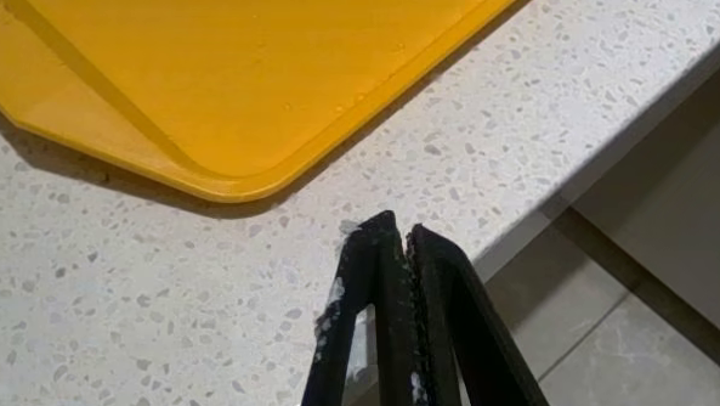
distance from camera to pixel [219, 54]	29.1 centimeters
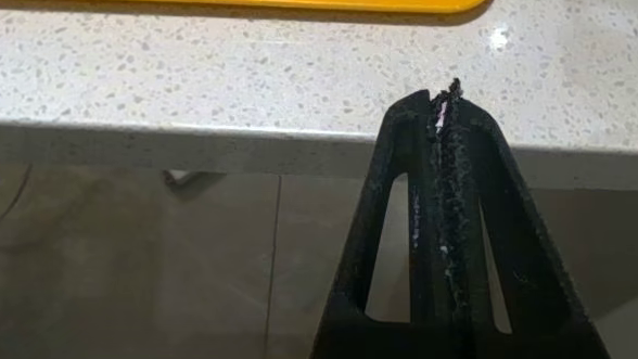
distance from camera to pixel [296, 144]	31.2 centimeters
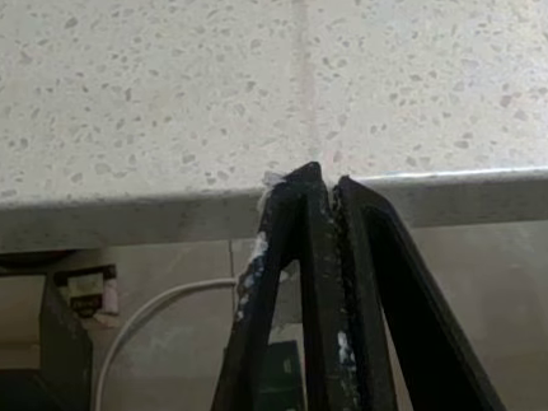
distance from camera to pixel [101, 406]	108.1 centimeters
